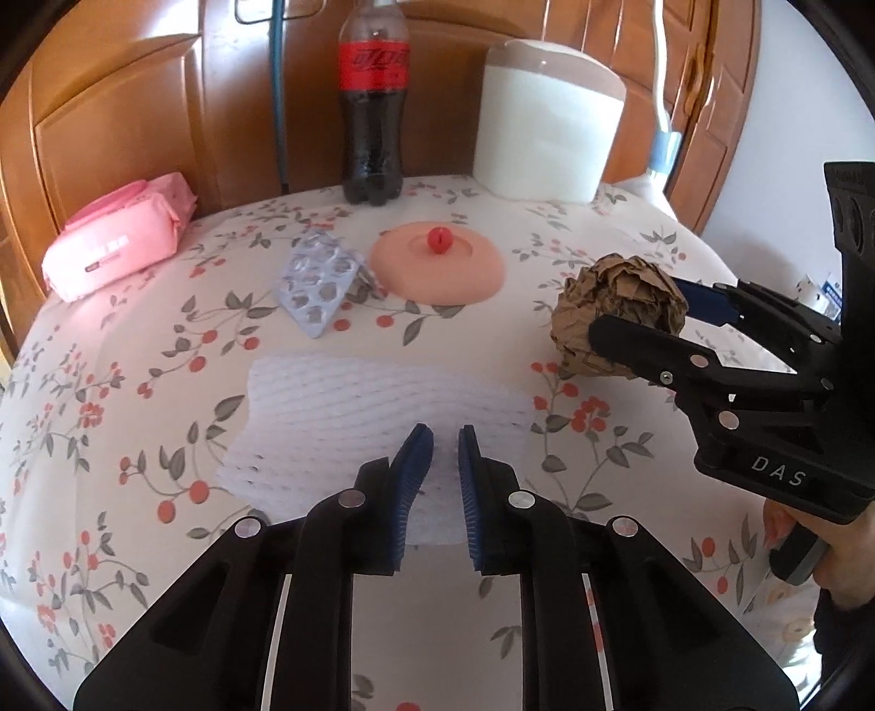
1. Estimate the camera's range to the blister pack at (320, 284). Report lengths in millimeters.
181
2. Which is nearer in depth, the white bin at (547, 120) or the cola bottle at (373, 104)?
cola bottle
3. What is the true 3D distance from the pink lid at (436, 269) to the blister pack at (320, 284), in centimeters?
7.7
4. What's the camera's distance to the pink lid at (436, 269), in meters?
0.217
